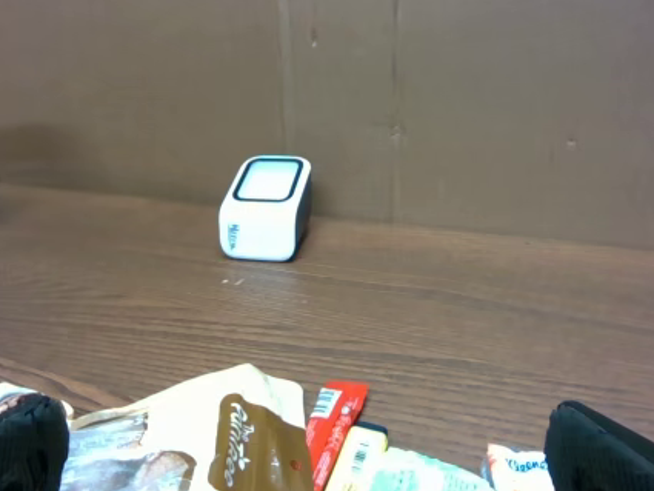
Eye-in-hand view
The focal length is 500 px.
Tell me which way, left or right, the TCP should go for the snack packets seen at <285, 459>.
Left.

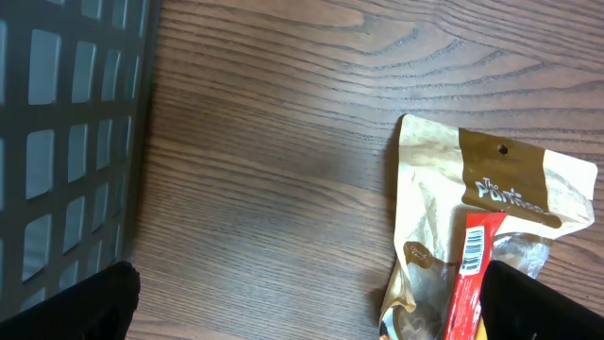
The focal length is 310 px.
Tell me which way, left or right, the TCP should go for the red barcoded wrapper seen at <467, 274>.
Right.

